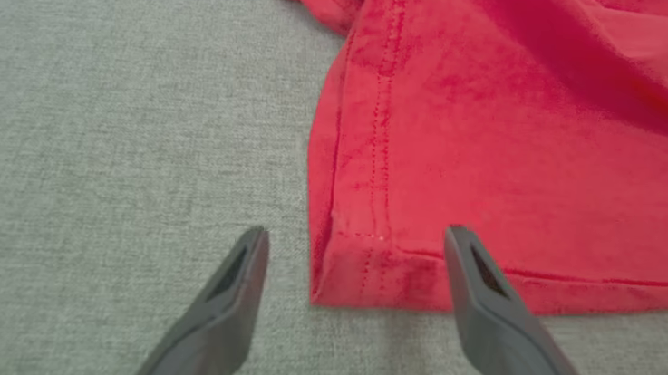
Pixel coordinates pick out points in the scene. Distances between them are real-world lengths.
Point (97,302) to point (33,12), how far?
148 mm.

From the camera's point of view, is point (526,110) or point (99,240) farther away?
Point (526,110).

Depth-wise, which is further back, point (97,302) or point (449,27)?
Point (449,27).

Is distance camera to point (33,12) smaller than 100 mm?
No.

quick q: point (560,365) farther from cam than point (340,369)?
No.

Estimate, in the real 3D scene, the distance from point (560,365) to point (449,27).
148 mm.

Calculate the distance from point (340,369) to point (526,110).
131 mm.

